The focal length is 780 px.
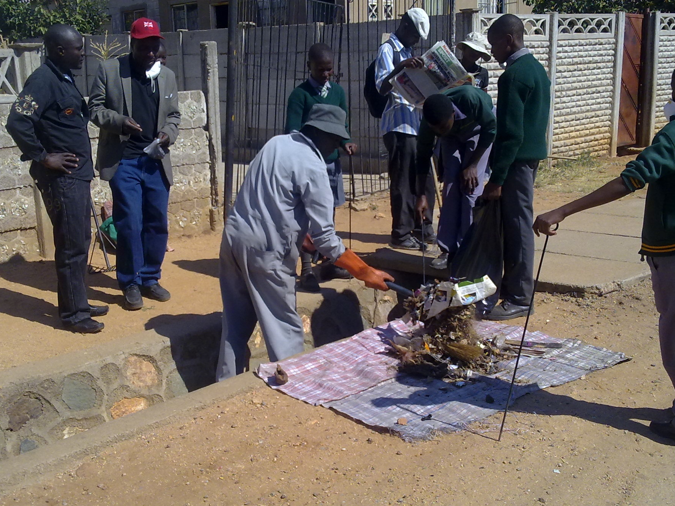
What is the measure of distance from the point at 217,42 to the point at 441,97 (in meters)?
8.32

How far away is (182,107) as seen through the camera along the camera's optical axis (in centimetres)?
736

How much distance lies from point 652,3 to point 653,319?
12288 millimetres

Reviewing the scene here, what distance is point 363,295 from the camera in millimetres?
5625

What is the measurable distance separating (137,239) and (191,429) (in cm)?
215

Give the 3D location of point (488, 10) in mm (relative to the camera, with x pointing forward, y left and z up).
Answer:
(19996, -3885, 6266)

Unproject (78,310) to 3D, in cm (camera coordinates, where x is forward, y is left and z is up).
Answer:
(494, 164, -36)

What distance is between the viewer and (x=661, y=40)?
532 inches

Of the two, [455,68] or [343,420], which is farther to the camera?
[455,68]

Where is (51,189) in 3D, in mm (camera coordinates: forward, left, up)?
(4704, 1736, 387)

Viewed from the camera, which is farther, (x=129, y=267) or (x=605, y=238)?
(x=605, y=238)

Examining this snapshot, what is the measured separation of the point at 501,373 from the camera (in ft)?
14.0

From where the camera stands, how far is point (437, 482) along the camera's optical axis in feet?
10.5

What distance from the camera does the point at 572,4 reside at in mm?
15391

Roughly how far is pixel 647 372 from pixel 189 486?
2597 millimetres

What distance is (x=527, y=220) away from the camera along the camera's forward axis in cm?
491

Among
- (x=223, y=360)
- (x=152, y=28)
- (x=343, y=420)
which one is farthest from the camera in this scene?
(x=152, y=28)

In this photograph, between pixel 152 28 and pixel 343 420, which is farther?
pixel 152 28

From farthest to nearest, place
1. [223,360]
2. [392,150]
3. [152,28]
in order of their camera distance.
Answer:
[392,150] → [152,28] → [223,360]

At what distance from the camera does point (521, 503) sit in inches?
121

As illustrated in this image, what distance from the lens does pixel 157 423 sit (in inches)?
140

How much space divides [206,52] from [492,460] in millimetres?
5545

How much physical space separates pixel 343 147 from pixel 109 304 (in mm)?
2093
